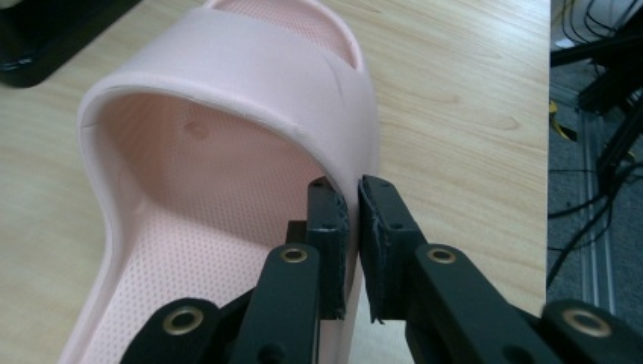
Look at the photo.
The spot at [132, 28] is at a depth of 202 mm.
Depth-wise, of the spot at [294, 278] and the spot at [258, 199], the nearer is the spot at [294, 278].
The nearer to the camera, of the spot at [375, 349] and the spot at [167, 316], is the spot at [167, 316].
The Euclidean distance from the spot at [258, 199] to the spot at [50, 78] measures 136 mm.
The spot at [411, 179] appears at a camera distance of 178 mm.
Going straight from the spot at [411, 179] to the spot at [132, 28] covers 192 mm.
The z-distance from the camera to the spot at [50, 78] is 176 mm.
